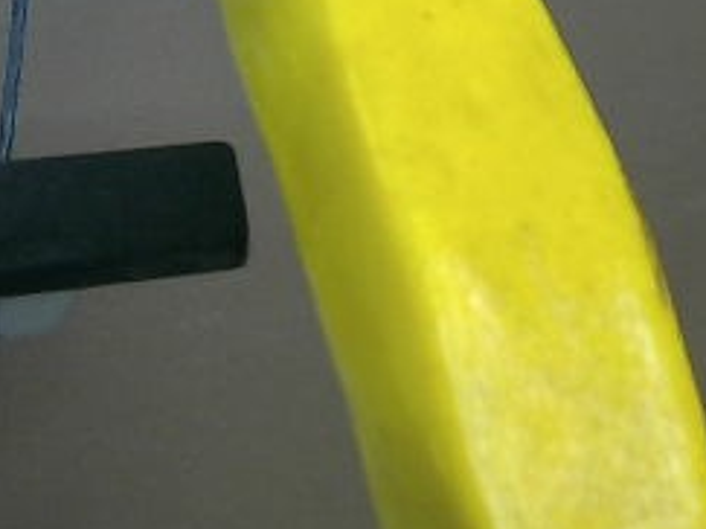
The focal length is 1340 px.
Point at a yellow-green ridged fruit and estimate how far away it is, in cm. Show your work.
Location: (495, 306)
Endpoints: (321, 312), (643, 225)
Size in pixels = sqrt((643 - 321)^2 + (312 - 225)^2) = 334 px
Actual size: about 3.3 cm
Distance from the camera = focal length * actual size / size in pixels = 1340 * 3.3 / 334 = 13.2 cm
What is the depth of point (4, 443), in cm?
55.2
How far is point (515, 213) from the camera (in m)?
0.13
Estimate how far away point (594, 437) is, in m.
0.12
